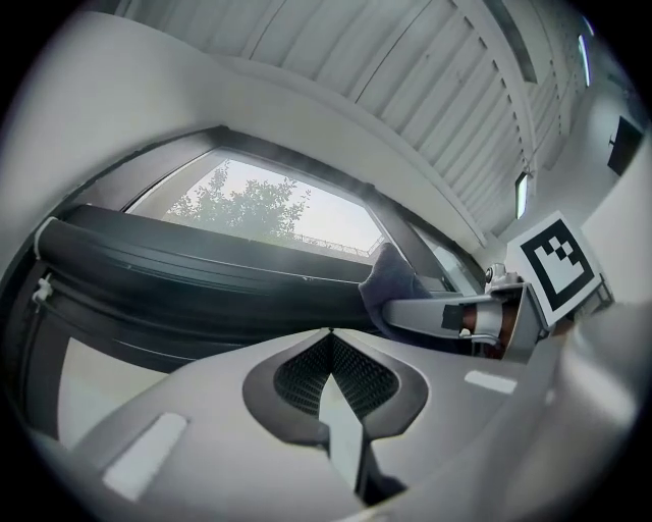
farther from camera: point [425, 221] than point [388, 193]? Yes
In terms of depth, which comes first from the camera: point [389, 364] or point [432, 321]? Point [389, 364]
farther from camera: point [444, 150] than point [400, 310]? Yes
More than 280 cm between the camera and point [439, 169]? No
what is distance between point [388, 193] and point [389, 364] 121.7 cm
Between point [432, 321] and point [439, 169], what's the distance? 175.5 cm
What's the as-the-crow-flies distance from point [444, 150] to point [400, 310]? 172.9 cm
